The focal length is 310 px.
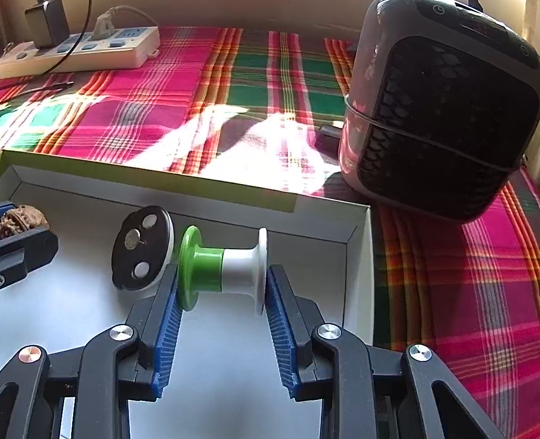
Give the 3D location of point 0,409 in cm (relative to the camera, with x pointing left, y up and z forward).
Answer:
(5.8, -4.7, 4.0)

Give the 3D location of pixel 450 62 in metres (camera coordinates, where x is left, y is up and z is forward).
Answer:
(-0.088, 0.069, 0.113)

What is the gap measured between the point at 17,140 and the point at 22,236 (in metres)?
0.184

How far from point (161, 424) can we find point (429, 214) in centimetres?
19.0

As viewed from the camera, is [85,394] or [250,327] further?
[250,327]

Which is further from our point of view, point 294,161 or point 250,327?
point 294,161

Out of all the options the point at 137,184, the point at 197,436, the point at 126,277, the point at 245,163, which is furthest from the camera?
the point at 245,163

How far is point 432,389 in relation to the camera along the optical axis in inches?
2.49

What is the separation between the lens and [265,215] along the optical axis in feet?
0.544

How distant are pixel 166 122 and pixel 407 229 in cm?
19.7

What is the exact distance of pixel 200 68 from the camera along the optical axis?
11.48 inches

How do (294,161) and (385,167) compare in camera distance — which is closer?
(385,167)

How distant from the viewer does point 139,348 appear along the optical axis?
7.3 centimetres

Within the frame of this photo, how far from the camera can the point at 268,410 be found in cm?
12.2

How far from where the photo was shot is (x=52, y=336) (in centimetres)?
12.3

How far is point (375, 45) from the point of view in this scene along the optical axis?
128 millimetres

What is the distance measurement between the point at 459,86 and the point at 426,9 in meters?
0.039

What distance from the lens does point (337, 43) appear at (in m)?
0.362

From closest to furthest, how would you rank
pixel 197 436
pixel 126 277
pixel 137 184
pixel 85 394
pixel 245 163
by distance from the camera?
pixel 85 394 < pixel 197 436 < pixel 126 277 < pixel 137 184 < pixel 245 163

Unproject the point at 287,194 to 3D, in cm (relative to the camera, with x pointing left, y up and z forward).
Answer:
(-0.9, 1.2, 15.1)

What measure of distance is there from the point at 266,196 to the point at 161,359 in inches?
3.91

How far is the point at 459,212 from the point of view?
17.1 centimetres

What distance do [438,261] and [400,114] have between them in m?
0.098
